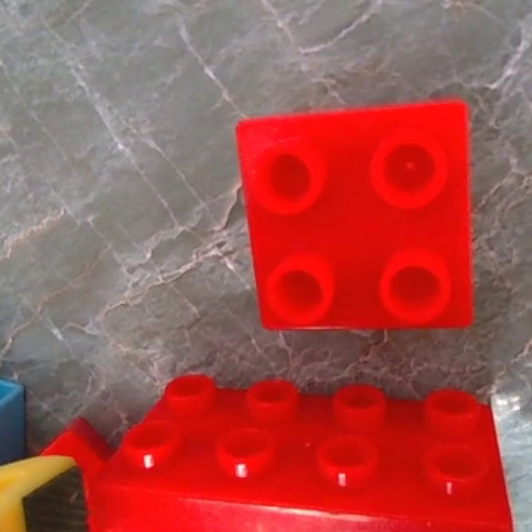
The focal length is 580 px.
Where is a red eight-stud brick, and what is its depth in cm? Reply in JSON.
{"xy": [310, 485], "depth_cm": 8.6}
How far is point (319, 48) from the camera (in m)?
0.09
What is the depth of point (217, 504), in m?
0.09
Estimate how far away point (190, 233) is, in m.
0.11
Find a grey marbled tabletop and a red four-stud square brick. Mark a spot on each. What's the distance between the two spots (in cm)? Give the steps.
Grey marbled tabletop: pixel (58, 94), depth ≈ 10.4 cm
Red four-stud square brick: pixel (360, 218), depth ≈ 8.1 cm
Offset across the image ≈ 5.8 cm
Depth offset = 10.4 − 8.1 = 2.3 cm
Distance = √(offset across the image² + depth offset²) = √(5.8² + 2.3²) = 6.2 cm
